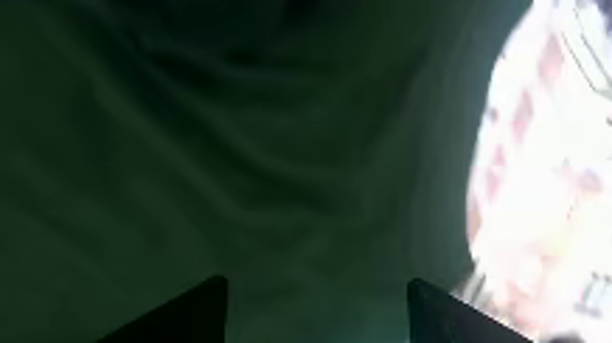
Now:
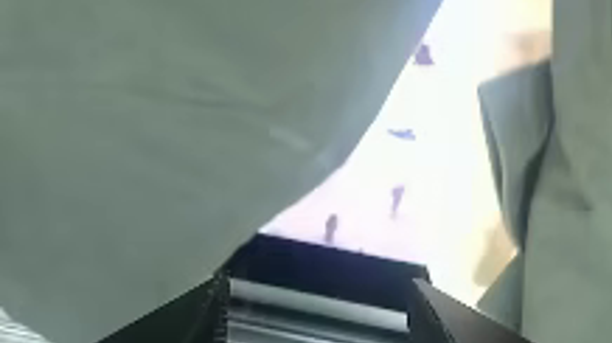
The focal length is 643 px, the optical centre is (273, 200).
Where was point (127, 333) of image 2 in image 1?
on the gripper
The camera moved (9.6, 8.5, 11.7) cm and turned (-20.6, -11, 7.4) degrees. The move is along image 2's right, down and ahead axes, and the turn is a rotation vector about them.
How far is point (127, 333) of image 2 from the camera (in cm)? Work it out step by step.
In image 1: it moves with the camera, so can't triangulate
Estimated depth ≈ 12.7 cm
